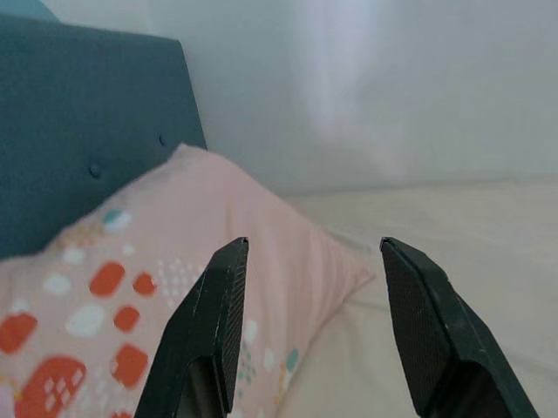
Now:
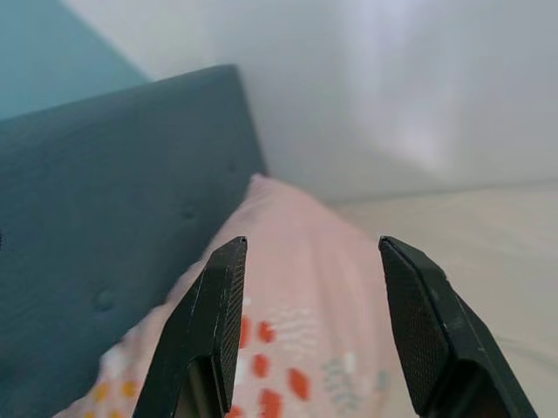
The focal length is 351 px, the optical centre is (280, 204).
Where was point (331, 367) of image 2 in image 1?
hidden
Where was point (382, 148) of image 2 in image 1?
[328, 138]
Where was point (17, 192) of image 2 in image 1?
out of view
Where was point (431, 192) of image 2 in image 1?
[376, 187]
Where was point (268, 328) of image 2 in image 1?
[149, 281]
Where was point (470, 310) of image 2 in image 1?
on the gripper
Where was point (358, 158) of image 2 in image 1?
[304, 147]
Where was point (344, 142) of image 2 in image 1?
[290, 129]
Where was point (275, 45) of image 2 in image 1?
[222, 23]
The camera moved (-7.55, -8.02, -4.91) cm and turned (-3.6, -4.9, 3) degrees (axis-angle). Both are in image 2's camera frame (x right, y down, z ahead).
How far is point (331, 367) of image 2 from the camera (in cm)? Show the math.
Match in image 1: hidden, so can't triangulate
Depth by eye: about 39.2 cm
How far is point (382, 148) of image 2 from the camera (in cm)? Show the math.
Match in image 1: (328, 138)
Lens distortion: small
With the camera's turn undone = (328, 138) rotated by (3.6, 4.9, -3) degrees = (356, 110)
Disparity in y = 110 - 148 = -38 px
Pixels from centre = 110 - 204 = -94 px
Depth = (focal length * move down - pixels from centre * move ahead) / disparity = (351 * (-8.02) - (-94) * (-4.91)) / (-38) = (-2815.02 - 461.54) / (-38) = -3276.56 / (-38) = 86.2 cm
